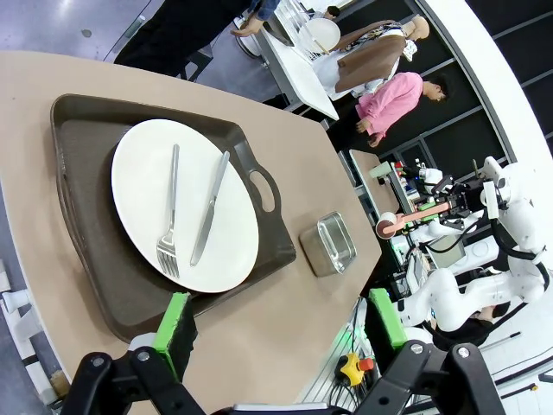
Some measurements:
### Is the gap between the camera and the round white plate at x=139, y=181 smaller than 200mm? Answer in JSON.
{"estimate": false}

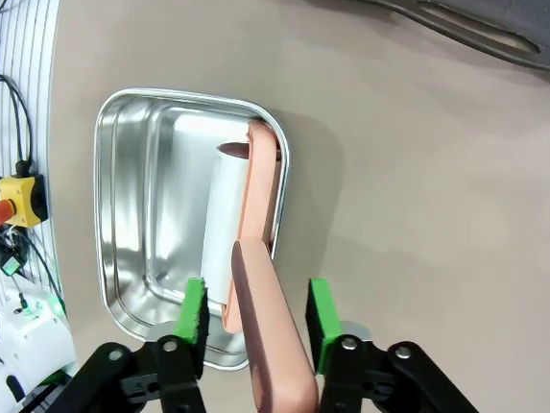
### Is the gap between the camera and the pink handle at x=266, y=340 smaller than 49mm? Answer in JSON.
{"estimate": false}

